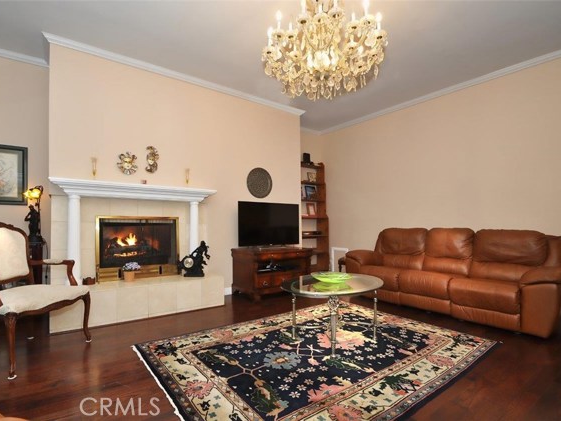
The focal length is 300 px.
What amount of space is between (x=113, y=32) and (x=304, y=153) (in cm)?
383

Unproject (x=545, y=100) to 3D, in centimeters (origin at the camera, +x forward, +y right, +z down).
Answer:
(366, 308, -128)

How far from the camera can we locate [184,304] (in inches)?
138

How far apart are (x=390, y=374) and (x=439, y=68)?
11.9 ft

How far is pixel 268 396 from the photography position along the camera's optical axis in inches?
71.4

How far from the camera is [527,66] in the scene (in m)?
3.78

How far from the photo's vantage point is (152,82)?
3.73m

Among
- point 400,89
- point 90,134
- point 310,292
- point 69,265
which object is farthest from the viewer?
point 400,89

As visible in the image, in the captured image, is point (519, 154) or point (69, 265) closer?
point (69, 265)

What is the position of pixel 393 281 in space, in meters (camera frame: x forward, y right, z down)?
(3.82, 1.40, 0.89)

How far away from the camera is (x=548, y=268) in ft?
9.71

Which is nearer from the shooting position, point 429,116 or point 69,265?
point 69,265

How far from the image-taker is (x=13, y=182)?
340 cm

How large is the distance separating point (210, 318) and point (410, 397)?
6.95 feet

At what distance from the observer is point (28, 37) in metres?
3.05

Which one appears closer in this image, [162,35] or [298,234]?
[162,35]

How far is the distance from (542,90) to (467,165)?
1102 millimetres

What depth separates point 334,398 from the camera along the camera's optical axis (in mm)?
1811

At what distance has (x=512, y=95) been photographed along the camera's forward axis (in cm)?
390

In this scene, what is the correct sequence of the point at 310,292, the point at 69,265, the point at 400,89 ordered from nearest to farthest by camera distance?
the point at 310,292, the point at 69,265, the point at 400,89

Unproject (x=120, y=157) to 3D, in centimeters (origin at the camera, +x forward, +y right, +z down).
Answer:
(347, -191, -63)

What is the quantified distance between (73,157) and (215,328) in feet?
7.88

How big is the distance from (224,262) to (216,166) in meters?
1.40
